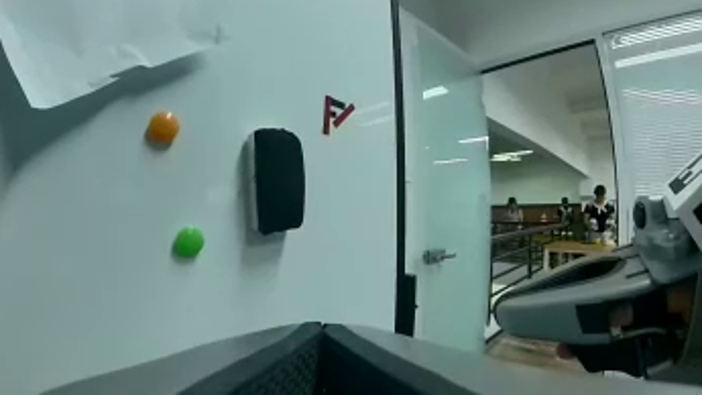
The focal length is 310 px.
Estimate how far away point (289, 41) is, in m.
0.395
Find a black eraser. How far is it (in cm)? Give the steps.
Location: (275, 161)
Edge pixels: (276, 129), (276, 233)
Size in the image = 233 − 129 = 104 px
Actual size ≈ 11.5 cm
Depth = focal length × actual size ÷ size in the image = 310 × 11.5 ÷ 104 = 34.3 cm
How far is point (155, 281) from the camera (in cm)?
27.6
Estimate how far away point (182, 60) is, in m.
0.306
